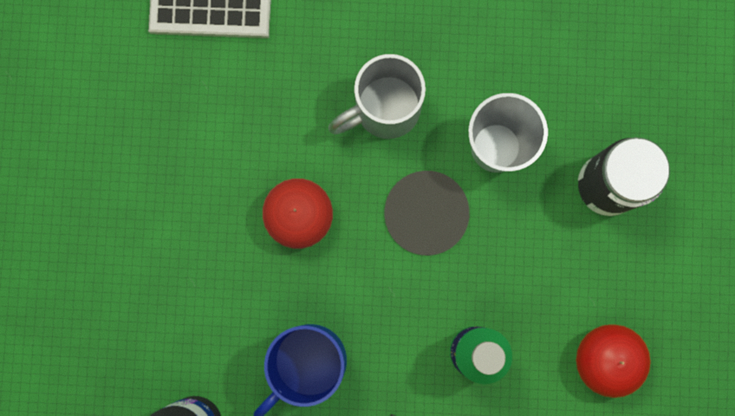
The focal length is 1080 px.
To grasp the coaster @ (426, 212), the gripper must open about 90mm.
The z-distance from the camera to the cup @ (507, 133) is 1175mm.
